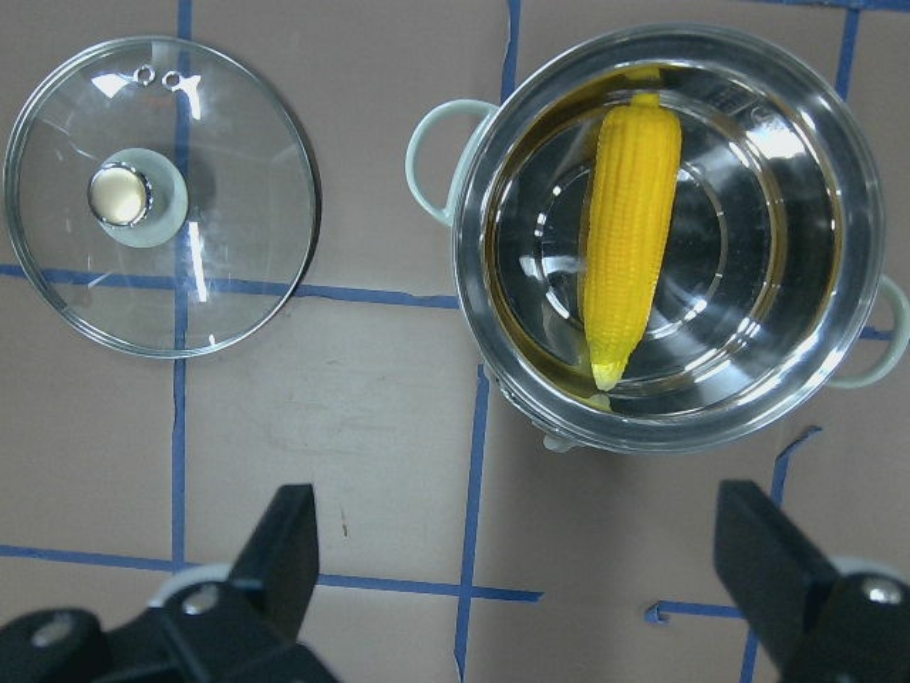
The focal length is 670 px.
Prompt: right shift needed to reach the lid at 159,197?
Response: No

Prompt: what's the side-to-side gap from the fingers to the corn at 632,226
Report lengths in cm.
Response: 8.4 cm right

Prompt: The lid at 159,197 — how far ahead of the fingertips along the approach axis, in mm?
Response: 317 mm

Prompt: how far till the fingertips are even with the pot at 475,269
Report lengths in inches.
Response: 9.0 in

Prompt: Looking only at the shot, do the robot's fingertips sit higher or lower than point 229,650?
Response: Higher

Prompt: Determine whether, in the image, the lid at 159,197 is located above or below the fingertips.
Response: Above

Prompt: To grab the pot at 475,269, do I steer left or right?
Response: Left

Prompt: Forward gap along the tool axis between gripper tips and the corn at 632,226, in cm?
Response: 26.7 cm

